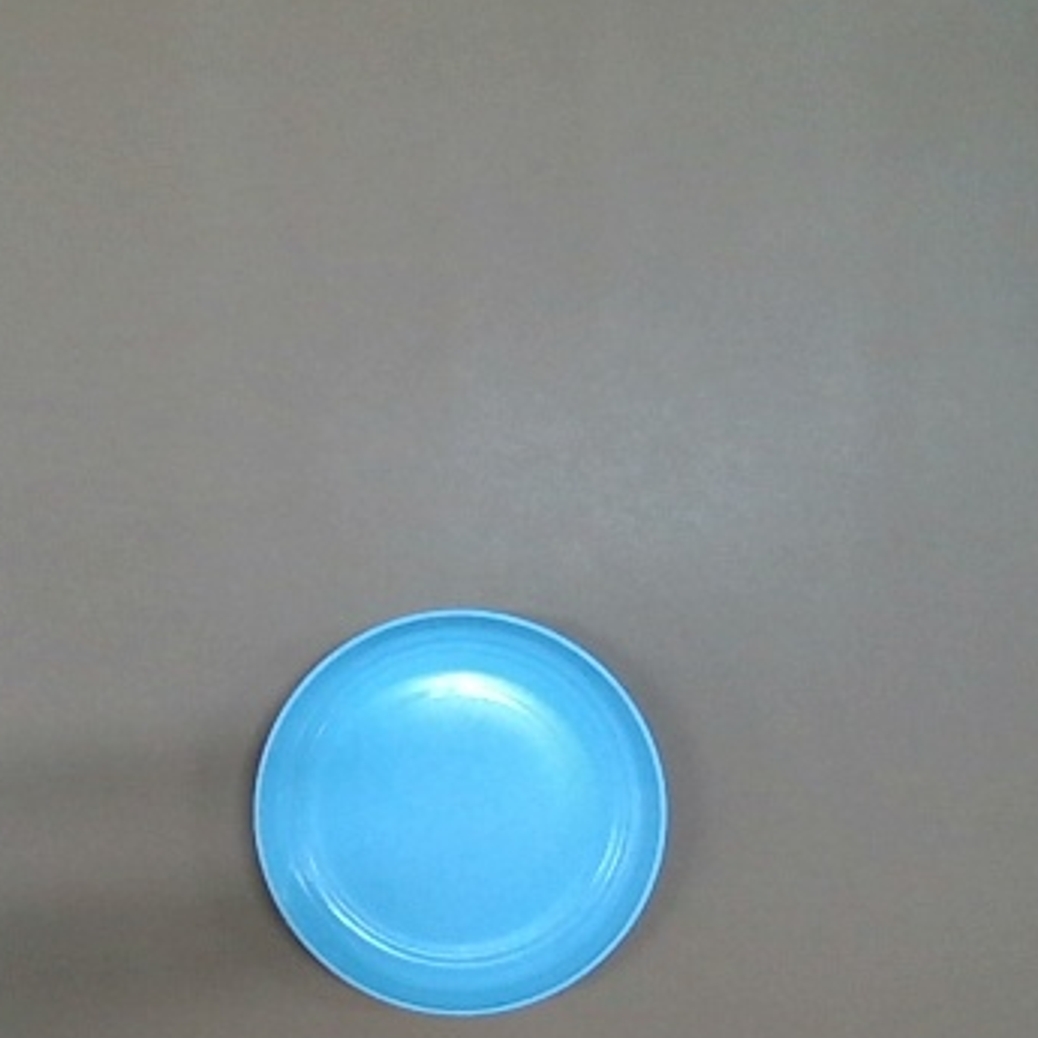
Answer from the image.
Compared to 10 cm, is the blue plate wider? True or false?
True

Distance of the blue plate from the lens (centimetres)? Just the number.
57.4

